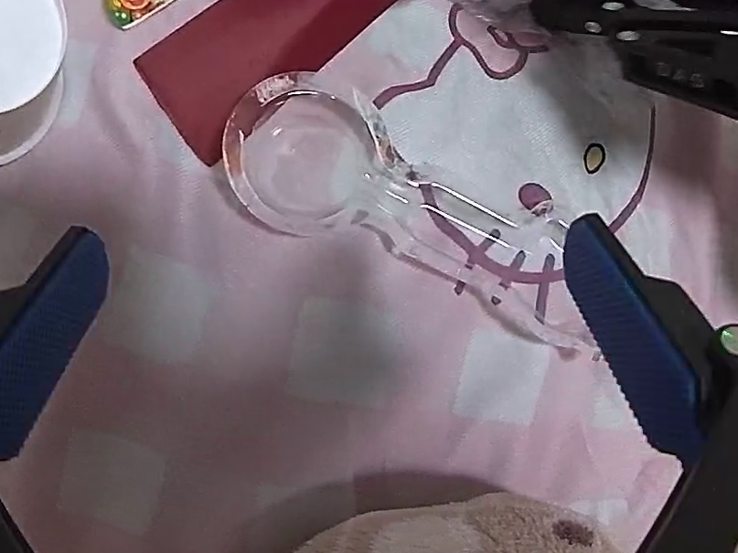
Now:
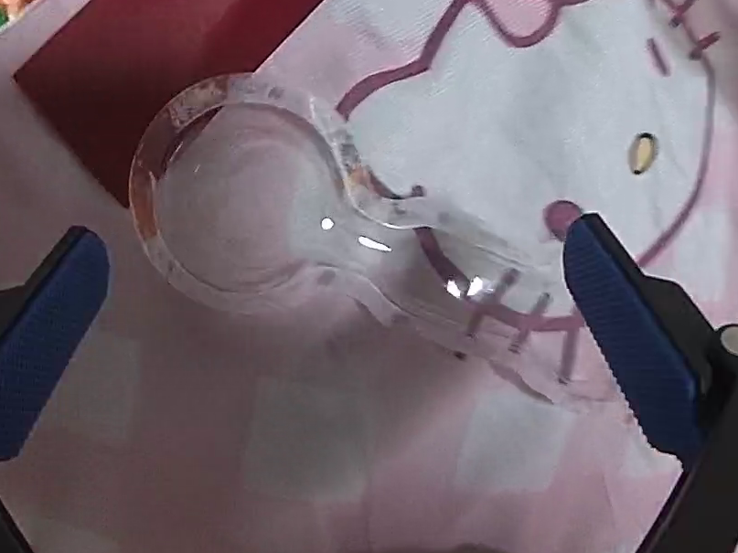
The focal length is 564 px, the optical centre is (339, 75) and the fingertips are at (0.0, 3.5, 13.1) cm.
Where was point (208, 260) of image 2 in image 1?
[278, 196]
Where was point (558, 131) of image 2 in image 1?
[528, 136]
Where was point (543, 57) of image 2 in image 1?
[516, 85]
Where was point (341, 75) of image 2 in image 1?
[373, 83]
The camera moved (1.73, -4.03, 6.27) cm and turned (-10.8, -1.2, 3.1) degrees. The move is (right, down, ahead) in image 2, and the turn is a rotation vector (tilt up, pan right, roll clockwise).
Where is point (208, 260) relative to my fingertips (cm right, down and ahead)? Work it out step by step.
Same point in image 1: (278, 196)
Lens distortion: small
Without the rotation = (278, 196) rotated by (10.8, 1.2, -3.1) degrees = (295, 91)
Parallax in y = 91 − 260 = -169 px
Pixels from centre = 91 − 75 = 16 px
Depth = (focal length × move down − pixels from centre × move ahead) / parallax = (564 × (-4.03) − 16 × 6.27) / (-169) = (-2272.92 − 100.32) / (-169) = -2373.24 / (-169) = 14.0 cm
Right of the camera ≈ -3.4 cm
Down from the camera ≈ 4.9 cm
Offset = (right, down, depth) − fingertips = (-3.4, 4.9, 14.0) − (0.0, 3.5, 13.1) = (-3.4, 1.4, 0.9) cm
Between the fingers? maybe
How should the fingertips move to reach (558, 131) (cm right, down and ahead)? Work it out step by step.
Same point in image 1: (528, 136)
Lens distortion: small
Without the rotation = (528, 136) rotated by (10.8, 1.2, -3.1) degrees = (541, 19)
Parallax in y = 19 − 131 = -112 px
Pixels from centre = 19 − 75 = -56 px
Depth = (focal length × move down − pixels from centre × move ahead) / parallax = (564 × (-4.03) − (-56) × 6.27) / (-112) = (-2272.92 − (-351.12)) / (-112) = -1921.8 / (-112) = 17.2 cm
Right of the camera ≈ 7.0 cm
Down from the camera ≈ 1.8 cm
Offset = (right, down, depth) − fingertips = (7.0, 1.8, 17.2) − (0.0, 3.5, 13.1) = (7.0, -1.7, 4.1) cm
Between the fingers? no
